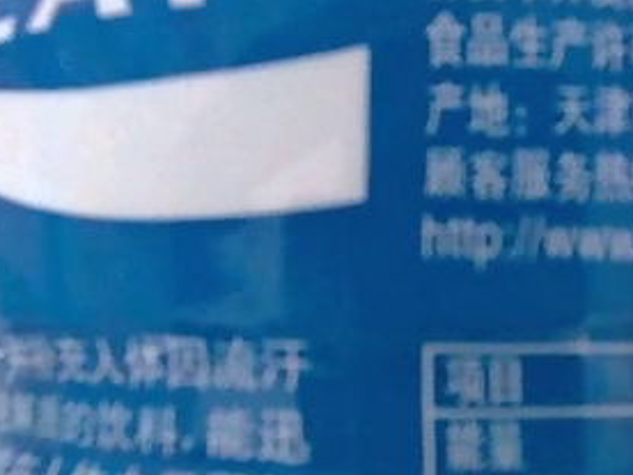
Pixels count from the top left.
how far away is the spot at 347,5 from the camera in this shot
Measure in centimeters. 5.4
Find the distance between the spot at 388,161 and the camera. Measure in centimeters. 5.4
distance from camera to the spot at 315,198 in centimeters? 5.4
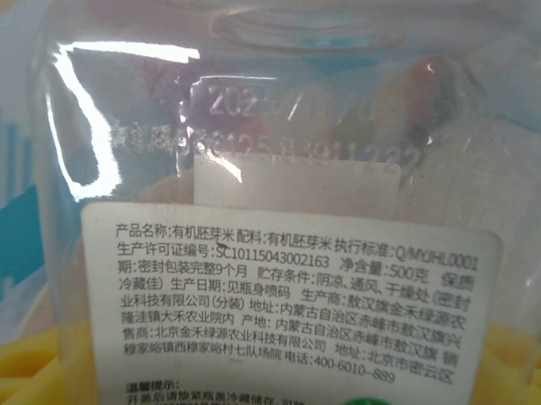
how far away is the spot at 16,377 from the camera in this shot
Measure in centimeters. 5.9
Find the distance between the spot at 30,363 and the camera. Measure in centimeters. 6.5
